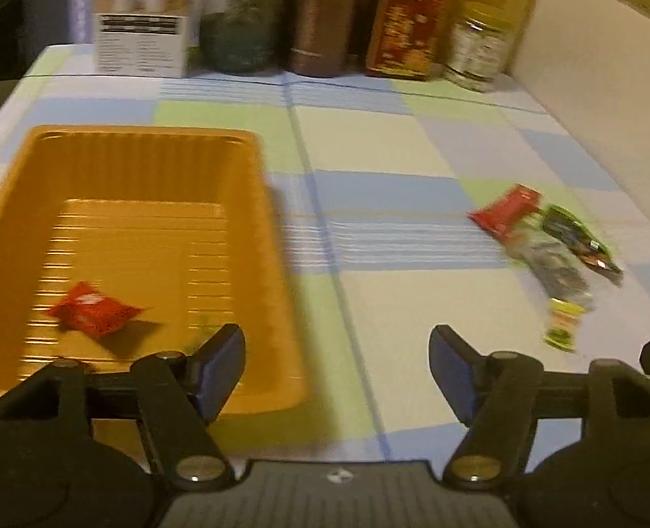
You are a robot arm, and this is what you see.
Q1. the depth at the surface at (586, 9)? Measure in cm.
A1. 61.0 cm

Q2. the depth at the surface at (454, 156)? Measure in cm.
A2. 56.9 cm

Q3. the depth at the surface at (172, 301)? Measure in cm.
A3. 34.4 cm

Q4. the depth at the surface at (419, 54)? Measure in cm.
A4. 68.4 cm

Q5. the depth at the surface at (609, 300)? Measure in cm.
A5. 42.0 cm

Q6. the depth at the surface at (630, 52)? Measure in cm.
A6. 54.3 cm

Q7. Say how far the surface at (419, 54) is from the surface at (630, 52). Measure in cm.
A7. 33.9 cm

